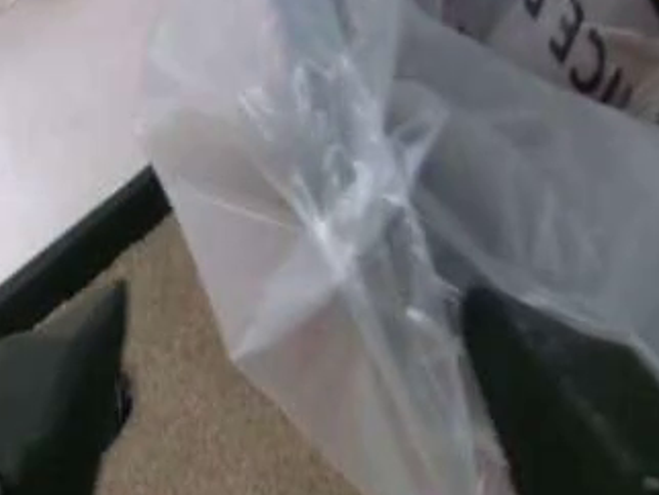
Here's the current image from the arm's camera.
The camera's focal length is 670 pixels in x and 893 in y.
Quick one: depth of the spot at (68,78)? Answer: 45.3 cm
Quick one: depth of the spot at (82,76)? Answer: 46.1 cm
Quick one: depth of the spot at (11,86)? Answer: 42.5 cm
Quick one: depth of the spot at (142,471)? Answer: 48.6 cm
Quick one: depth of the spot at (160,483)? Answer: 48.3 cm
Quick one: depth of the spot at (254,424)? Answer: 50.4 cm
